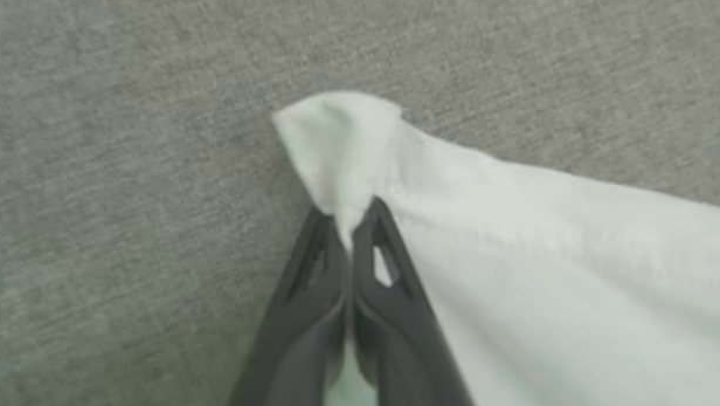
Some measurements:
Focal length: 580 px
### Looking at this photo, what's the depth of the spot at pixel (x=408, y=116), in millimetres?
It's 112 mm away.

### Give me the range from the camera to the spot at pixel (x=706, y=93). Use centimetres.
Maybe 12.9 cm.

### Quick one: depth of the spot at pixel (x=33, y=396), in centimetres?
9.4 cm.

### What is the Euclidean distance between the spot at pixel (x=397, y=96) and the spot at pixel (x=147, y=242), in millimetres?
I'd say 55 mm.

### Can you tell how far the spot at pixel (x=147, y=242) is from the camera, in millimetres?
Approximately 100 mm.

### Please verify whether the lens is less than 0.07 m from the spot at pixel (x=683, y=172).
no

